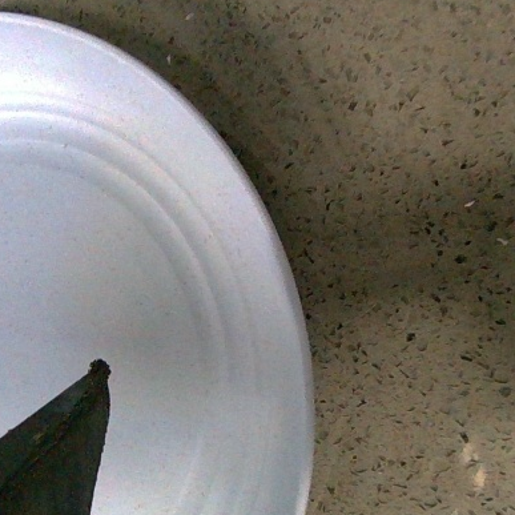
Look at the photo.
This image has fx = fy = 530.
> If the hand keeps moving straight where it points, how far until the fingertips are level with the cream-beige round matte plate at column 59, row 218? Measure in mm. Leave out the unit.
76
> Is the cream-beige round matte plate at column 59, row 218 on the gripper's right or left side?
left
